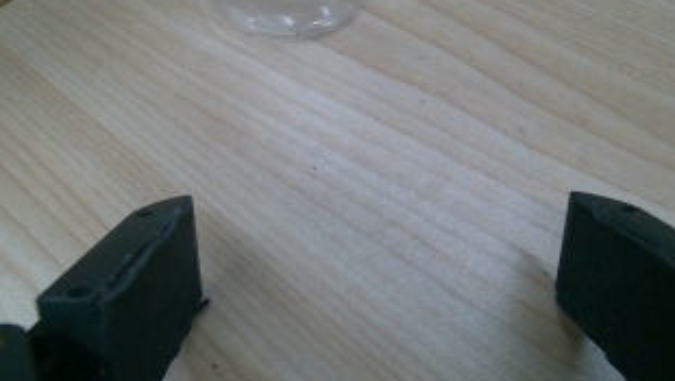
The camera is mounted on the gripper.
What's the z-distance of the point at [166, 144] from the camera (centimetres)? 12.1 cm
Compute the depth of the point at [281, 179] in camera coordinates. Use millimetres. 116 mm
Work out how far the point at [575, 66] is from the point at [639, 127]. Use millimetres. 24 mm
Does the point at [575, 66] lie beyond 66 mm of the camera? Yep
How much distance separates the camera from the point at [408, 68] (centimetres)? 13.3 cm
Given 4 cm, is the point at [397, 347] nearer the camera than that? Nope
